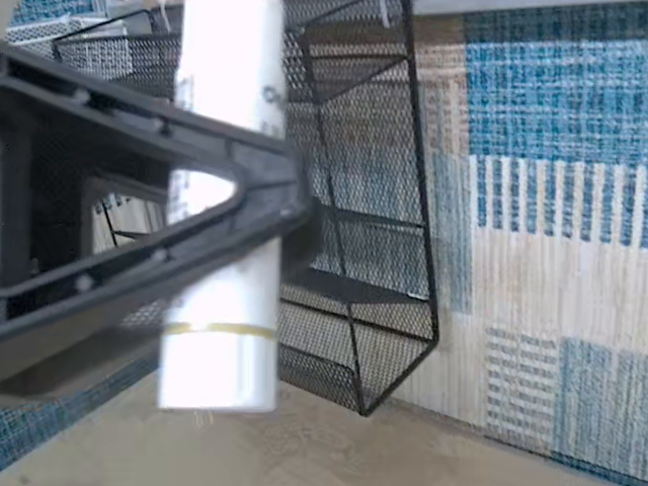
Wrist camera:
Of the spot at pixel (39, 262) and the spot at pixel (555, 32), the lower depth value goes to the spot at pixel (39, 262).
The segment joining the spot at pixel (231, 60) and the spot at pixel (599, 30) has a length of 42.5 cm.
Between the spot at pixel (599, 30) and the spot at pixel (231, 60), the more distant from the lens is the spot at pixel (599, 30).
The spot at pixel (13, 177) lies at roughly 13.7 cm from the camera.
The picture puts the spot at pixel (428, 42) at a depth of 58.7 cm.
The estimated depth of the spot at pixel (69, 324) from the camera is 12.7 cm.
